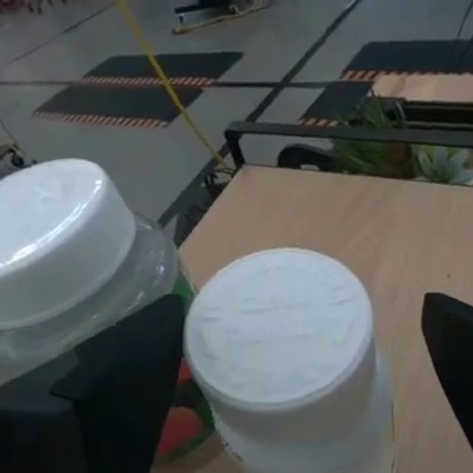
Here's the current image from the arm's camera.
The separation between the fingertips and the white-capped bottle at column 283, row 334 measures 2.3 cm.
